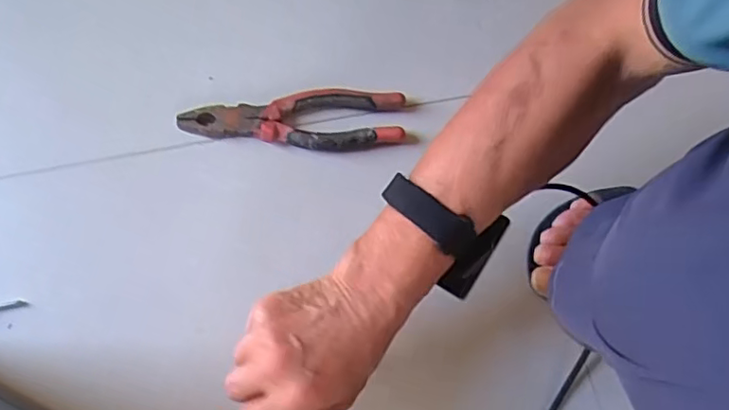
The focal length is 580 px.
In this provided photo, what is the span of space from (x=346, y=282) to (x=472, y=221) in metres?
0.094

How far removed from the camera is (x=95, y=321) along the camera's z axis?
0.467m

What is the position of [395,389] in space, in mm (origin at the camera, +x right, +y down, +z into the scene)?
(25, 152, 488)

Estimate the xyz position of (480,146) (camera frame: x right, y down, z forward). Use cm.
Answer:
(7.2, -3.7, 36.6)

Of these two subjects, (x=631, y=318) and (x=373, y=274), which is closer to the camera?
(x=631, y=318)

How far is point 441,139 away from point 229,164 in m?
0.211

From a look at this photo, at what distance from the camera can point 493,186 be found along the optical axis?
1.216ft

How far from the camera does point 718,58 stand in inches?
11.13

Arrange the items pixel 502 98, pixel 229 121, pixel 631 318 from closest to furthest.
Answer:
1. pixel 631 318
2. pixel 502 98
3. pixel 229 121

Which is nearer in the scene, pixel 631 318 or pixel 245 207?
pixel 631 318

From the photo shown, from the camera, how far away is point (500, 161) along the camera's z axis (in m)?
0.362

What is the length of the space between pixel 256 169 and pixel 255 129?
36 mm

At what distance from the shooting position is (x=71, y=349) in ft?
1.497

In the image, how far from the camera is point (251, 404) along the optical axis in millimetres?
380

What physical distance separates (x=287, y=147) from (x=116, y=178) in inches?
6.10

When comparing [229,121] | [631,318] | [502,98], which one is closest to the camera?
[631,318]

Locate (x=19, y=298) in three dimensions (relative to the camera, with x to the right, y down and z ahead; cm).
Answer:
(-28.6, 7.8, 46.0)

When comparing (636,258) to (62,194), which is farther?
(62,194)

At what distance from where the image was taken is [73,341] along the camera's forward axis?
45.9cm

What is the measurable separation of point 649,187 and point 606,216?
0.427 ft

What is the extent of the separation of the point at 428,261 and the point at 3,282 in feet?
1.160

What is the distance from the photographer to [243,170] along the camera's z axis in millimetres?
506

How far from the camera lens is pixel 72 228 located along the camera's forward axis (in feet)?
1.584
